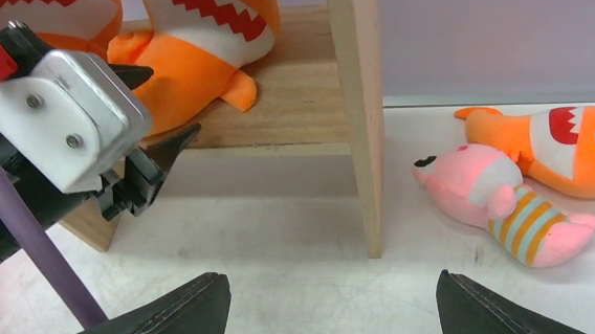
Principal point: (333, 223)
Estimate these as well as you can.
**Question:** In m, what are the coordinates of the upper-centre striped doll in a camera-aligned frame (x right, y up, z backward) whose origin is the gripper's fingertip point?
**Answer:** (0.157, 0.063, -0.300)

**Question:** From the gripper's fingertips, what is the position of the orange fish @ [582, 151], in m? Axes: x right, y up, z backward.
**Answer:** (0.275, 0.098, -0.296)

